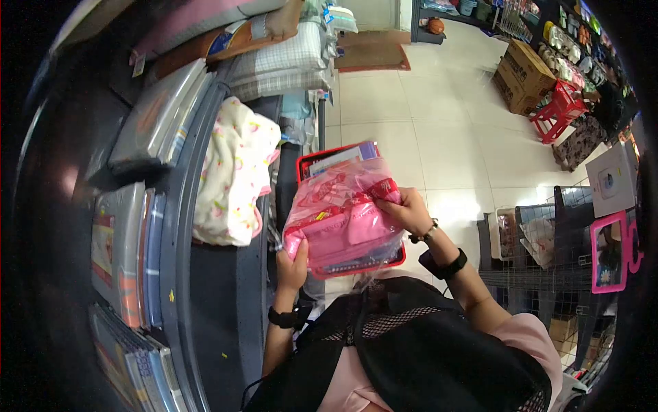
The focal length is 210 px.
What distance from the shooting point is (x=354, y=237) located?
0.343 m

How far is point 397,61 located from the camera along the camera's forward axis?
164.0 centimetres

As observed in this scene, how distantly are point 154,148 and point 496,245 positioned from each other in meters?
1.475

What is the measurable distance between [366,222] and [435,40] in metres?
2.480

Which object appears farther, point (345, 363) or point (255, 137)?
point (255, 137)

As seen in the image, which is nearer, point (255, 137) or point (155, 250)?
point (155, 250)

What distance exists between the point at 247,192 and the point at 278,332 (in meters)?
0.377

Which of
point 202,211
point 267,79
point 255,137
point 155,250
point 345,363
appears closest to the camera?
point 345,363

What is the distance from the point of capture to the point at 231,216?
1.706 ft

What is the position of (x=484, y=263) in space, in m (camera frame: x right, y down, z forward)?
(0.984, 0.383, 1.064)

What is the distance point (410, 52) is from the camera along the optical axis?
1649mm

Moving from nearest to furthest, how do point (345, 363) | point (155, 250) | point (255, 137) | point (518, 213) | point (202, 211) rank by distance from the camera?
point (345, 363) < point (155, 250) < point (202, 211) < point (255, 137) < point (518, 213)

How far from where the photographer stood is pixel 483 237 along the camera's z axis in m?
1.116

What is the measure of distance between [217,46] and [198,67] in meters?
0.095

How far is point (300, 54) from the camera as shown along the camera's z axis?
0.567 metres

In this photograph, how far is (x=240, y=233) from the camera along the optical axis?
1.751 feet

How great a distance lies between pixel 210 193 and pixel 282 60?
0.489 m

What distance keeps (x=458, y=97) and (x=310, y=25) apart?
148.0cm

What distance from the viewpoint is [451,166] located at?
1348 mm

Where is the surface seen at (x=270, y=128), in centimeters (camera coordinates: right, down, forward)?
(-19.3, -24.0, 62.1)

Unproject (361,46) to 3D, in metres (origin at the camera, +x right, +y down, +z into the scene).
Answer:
(0.302, -1.597, 1.691)

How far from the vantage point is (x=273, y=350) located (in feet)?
1.069

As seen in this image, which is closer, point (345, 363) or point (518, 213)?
point (345, 363)
